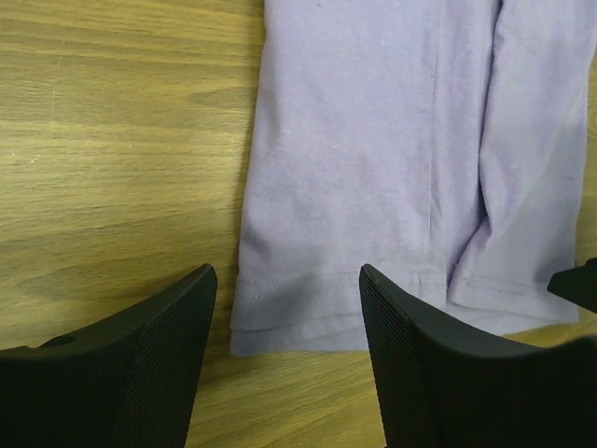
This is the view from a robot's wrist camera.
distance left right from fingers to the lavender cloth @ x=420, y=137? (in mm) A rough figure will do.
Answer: 71 mm right
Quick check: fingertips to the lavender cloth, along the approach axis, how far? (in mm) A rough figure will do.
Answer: 84 mm
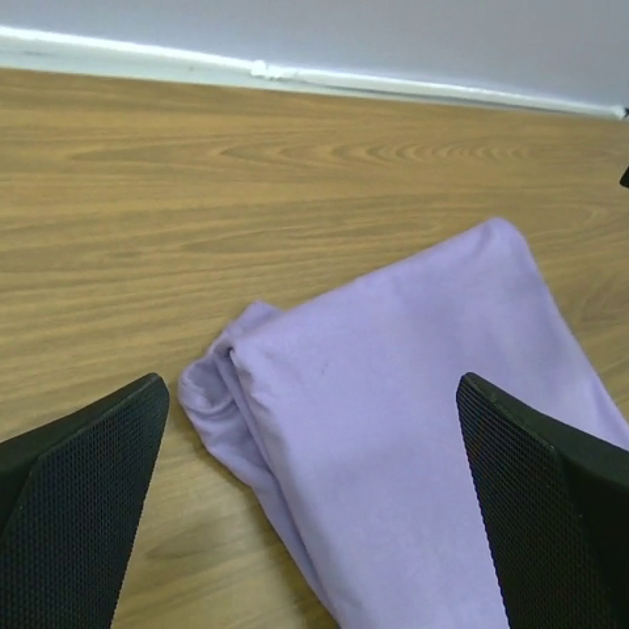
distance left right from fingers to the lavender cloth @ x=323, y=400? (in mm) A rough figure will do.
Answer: 2 mm right
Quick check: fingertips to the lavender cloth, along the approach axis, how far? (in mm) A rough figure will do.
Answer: 63 mm
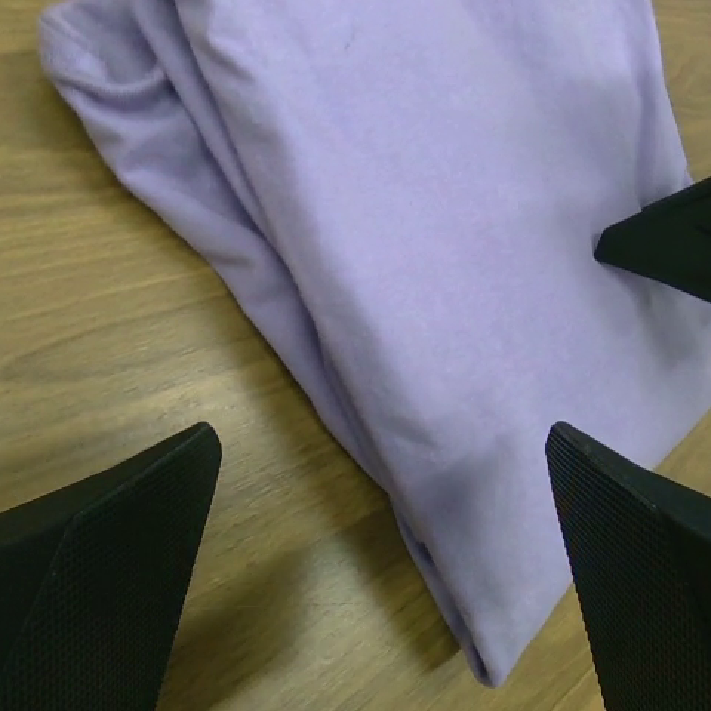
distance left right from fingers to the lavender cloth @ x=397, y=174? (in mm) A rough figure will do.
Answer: 5 mm right
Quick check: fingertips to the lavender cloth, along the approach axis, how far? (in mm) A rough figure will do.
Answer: 68 mm
